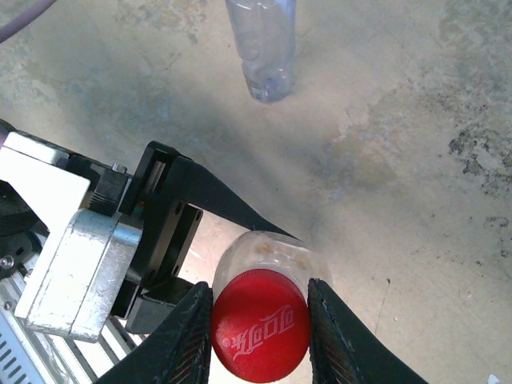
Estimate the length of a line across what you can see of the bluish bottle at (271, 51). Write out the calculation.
Real span ~ 5.3 cm
Edges: (238, 51), (294, 51)
Span in the image = 294 - 238 = 56 px
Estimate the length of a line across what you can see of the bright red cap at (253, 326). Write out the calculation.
Real span ~ 2.7 cm
Edges: (212, 326), (310, 326)
Span in the image = 310 - 212 = 98 px
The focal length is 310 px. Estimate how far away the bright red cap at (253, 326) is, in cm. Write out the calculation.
Distance from the camera = focal length * real span / span in the image = 310 * 2.7 / 98 = 8.5 cm
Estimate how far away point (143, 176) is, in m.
0.158
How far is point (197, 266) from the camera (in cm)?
34.2
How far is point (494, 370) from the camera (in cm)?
29.2
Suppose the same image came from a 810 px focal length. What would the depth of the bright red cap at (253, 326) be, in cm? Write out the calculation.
Distance from the camera = focal length * real span / span in the image = 810 * 2.7 / 98 = 22.3 cm
